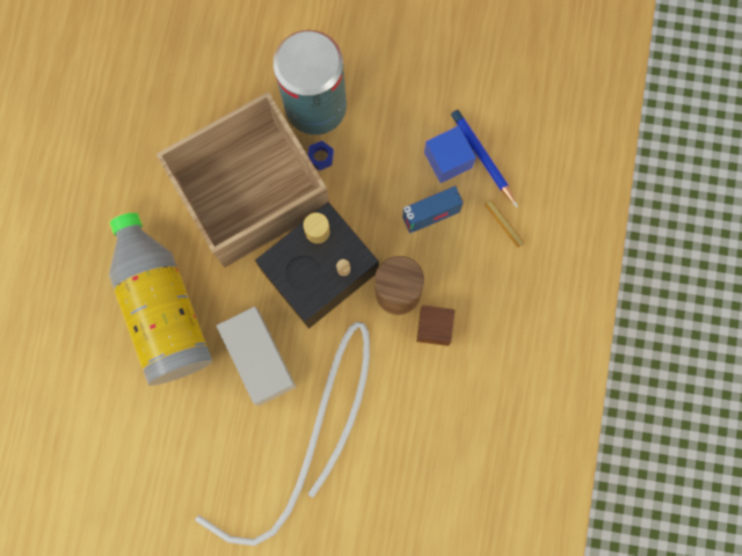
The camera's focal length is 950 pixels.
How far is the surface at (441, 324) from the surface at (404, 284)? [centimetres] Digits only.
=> 6.4
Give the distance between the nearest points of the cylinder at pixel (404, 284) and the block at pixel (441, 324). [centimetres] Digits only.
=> 0.5
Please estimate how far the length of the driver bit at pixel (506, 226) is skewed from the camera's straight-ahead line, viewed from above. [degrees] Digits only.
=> 35
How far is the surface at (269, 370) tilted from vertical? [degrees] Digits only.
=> 90
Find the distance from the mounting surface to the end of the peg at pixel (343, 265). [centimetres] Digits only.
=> 1.9
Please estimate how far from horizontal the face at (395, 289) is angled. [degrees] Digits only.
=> 0
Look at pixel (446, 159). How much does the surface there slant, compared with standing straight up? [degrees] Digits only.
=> 90
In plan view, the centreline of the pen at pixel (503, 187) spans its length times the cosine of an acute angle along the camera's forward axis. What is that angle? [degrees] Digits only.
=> 30
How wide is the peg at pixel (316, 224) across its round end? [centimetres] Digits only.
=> 2.3
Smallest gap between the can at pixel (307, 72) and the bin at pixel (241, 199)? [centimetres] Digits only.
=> 0.9
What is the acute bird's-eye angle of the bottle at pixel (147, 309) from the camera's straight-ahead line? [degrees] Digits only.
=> 20
